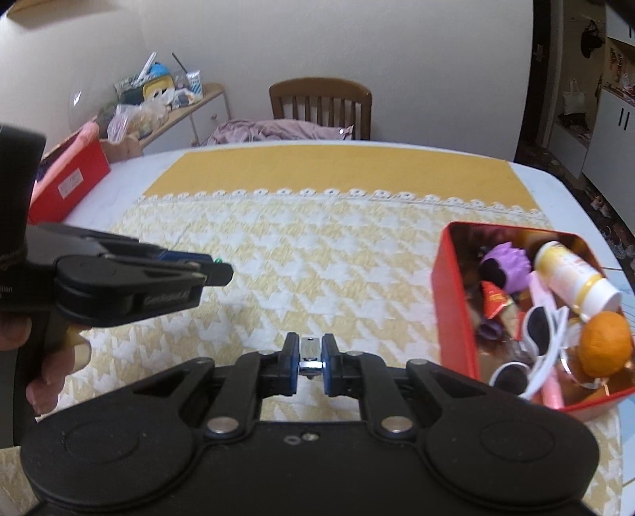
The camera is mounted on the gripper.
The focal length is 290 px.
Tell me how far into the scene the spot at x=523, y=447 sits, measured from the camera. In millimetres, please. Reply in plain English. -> From where the picture was taken, the spot at x=523, y=447 is about 40 millimetres away.
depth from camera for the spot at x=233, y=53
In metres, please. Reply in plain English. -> From the lens, the spot at x=233, y=53 is about 0.923 metres away.
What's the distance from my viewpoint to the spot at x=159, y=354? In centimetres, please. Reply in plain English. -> The spot at x=159, y=354 is at a depth of 25.0 centimetres.
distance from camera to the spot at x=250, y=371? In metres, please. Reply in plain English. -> Measured from the camera, the spot at x=250, y=371 is 0.082 metres away.
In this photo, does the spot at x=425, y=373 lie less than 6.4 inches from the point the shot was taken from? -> Yes
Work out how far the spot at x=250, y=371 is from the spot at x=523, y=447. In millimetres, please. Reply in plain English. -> A straight line from the spot at x=250, y=371 to the spot at x=523, y=447 would be 74 millimetres long.
